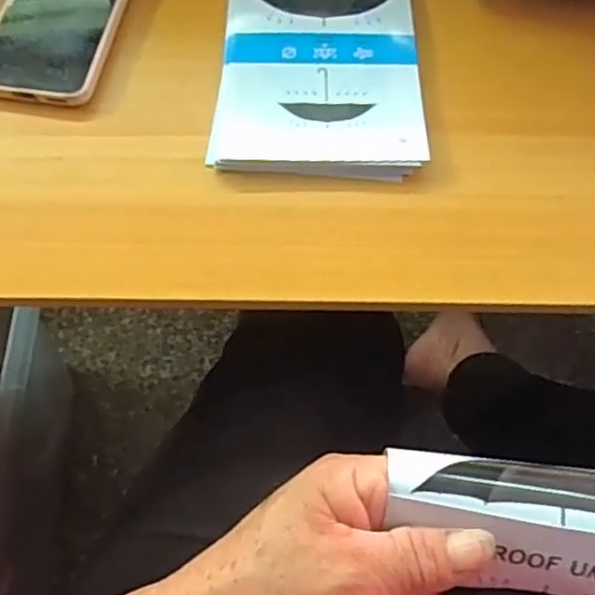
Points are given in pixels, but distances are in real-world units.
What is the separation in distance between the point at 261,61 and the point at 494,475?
307 mm

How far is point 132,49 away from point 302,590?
0.36m

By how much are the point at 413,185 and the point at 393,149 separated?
0.97 inches

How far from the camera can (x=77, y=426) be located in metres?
0.90

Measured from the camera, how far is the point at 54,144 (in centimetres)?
40.5

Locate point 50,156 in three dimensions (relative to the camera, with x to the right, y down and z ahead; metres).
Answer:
(-0.148, -0.084, 0.400)

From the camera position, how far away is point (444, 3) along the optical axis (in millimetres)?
460

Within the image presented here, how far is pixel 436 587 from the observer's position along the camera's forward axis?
21.6cm

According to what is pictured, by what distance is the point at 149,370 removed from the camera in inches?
36.60

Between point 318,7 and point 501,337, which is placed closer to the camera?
point 318,7

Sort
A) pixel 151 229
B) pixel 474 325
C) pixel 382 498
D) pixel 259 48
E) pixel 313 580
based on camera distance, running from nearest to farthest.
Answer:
pixel 313 580 → pixel 382 498 → pixel 151 229 → pixel 259 48 → pixel 474 325

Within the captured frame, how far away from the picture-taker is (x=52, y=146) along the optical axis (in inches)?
15.89

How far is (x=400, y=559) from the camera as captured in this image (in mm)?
213

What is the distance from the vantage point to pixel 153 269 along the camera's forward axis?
0.37 metres

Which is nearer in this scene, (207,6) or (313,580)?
(313,580)

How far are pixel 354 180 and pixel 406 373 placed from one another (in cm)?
47.1

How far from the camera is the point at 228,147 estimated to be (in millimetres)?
400

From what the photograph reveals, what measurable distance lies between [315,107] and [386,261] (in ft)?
0.35

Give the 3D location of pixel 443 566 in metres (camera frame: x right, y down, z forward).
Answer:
(0.048, 0.089, 0.217)

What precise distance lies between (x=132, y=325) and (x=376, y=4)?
638 millimetres

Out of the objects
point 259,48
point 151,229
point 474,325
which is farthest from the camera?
point 474,325

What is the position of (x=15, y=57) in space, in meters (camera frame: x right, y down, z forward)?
(-0.180, -0.153, 0.425)

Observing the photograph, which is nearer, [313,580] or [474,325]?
[313,580]
